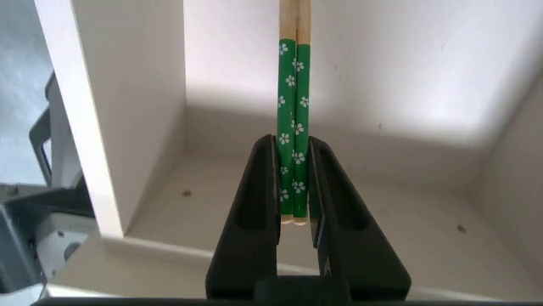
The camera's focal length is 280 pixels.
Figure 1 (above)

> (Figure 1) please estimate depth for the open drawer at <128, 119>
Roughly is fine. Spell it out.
Seven inches
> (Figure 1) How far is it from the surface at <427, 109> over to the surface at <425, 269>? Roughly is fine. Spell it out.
Six inches
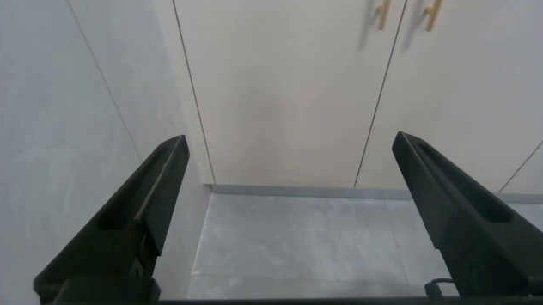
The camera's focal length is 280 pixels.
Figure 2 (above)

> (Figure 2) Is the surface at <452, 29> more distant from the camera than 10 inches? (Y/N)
Y
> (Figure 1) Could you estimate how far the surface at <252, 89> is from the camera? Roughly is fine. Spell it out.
Eleven inches
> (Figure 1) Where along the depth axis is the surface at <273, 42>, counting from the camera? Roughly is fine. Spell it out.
Ten inches
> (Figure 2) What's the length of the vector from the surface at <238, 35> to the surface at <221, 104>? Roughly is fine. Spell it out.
Six inches
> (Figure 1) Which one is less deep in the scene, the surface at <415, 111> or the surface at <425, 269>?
The surface at <425, 269>
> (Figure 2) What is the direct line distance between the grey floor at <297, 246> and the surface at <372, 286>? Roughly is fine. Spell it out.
Eight inches
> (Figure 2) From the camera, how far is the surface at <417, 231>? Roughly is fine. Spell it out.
Thirty inches
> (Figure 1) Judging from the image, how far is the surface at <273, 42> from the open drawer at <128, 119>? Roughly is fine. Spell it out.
Six inches
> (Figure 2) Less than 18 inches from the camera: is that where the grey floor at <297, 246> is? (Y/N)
N
